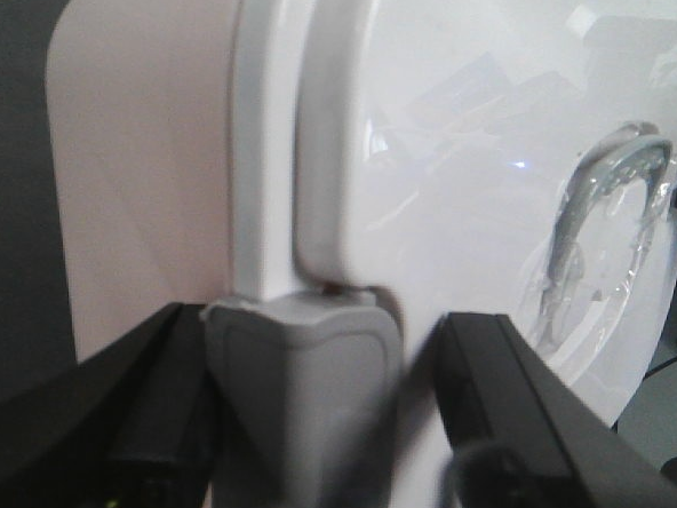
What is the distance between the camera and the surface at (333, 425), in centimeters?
9.5
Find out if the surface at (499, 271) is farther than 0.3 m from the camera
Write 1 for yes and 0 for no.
0
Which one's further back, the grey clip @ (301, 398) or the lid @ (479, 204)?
lid
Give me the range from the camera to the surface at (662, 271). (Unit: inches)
11.5
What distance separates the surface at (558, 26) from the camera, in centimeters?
12.2
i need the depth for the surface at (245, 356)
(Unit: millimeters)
90
